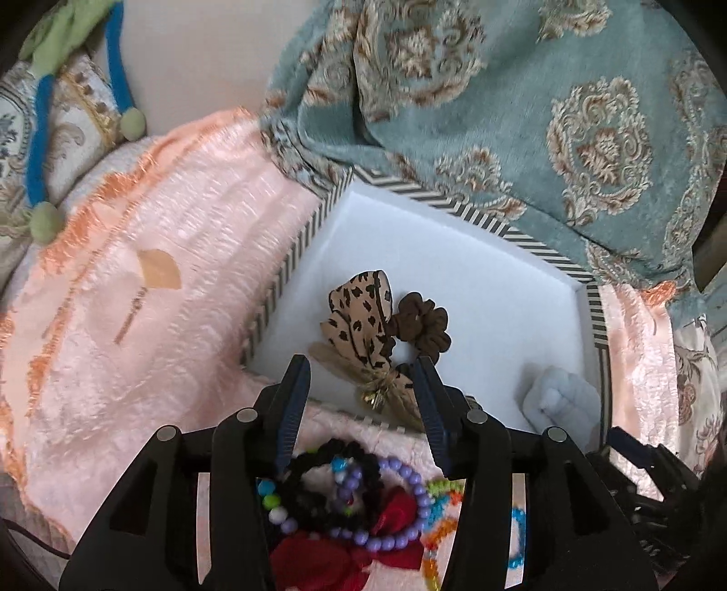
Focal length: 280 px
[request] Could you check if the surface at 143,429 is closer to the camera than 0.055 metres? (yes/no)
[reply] No.
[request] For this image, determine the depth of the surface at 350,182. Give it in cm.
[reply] Looks like 27.7 centimetres.
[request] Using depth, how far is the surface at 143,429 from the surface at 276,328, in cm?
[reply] Roughly 12.2 centimetres.
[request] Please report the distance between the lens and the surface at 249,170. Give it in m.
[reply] I'd estimate 0.299 metres.
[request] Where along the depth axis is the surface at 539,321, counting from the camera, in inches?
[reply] About 9.9 inches.
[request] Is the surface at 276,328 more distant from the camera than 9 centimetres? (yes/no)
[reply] Yes.
